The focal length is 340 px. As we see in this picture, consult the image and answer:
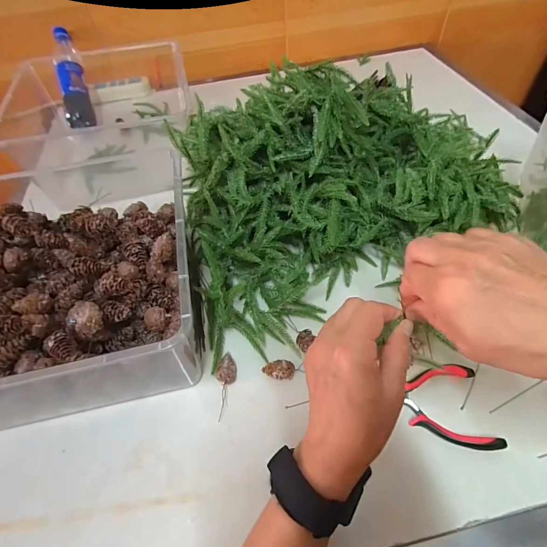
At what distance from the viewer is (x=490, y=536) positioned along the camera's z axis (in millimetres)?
308

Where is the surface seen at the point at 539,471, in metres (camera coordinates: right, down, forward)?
(0.257, 0.192, 0.327)

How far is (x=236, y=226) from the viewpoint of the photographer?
1.512 feet

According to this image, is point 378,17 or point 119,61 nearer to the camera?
point 119,61

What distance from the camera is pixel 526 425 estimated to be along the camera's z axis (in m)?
0.348

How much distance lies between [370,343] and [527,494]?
24.0cm

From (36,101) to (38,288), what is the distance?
1.811 ft

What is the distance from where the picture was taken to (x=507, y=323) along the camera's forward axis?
0.622ft

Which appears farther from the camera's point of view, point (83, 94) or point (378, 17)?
point (378, 17)

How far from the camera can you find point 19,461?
37.3cm

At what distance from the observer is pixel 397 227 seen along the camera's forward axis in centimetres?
46.8

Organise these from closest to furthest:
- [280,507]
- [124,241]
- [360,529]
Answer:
[280,507]
[360,529]
[124,241]

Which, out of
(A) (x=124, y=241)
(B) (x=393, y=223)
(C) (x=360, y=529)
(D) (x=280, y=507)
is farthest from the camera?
(B) (x=393, y=223)

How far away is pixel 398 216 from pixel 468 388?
0.725 feet

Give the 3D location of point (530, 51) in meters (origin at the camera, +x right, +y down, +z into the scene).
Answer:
(0.769, -0.663, 1.012)

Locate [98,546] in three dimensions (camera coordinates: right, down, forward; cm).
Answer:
(-16.1, 25.2, 31.2)

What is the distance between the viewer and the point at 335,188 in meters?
0.440

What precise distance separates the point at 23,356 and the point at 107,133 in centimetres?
57.3

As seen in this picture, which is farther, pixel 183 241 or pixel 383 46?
pixel 383 46

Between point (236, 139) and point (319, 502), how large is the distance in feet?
1.368

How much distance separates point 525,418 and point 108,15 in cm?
106.4

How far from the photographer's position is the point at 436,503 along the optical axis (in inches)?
12.45

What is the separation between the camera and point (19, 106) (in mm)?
680
